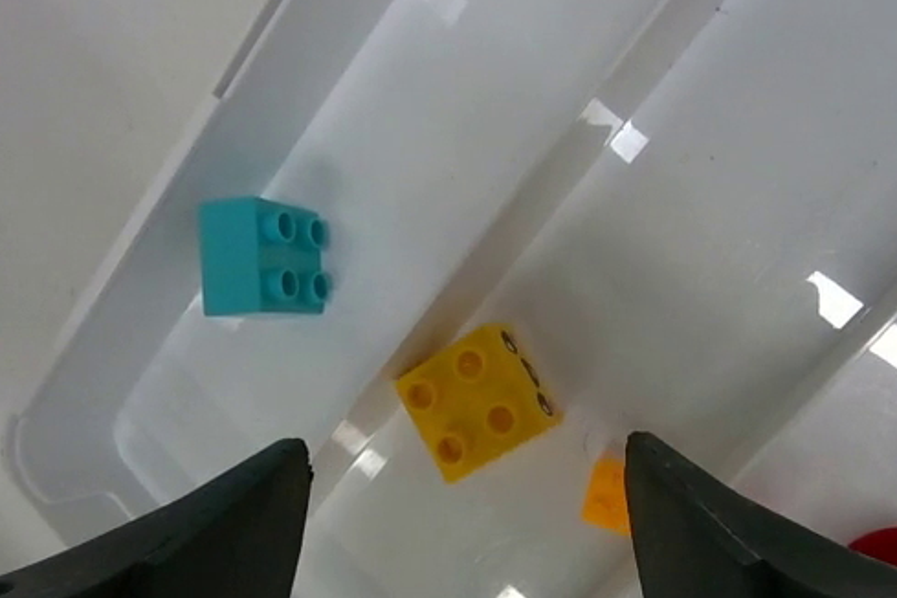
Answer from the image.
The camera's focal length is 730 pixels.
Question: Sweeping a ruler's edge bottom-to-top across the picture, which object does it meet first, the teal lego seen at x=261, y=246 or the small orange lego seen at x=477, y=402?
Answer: the small orange lego

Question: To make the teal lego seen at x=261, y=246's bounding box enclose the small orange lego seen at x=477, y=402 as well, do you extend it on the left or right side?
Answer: right

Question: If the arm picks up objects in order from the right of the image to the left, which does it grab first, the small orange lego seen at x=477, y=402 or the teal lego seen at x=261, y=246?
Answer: the small orange lego

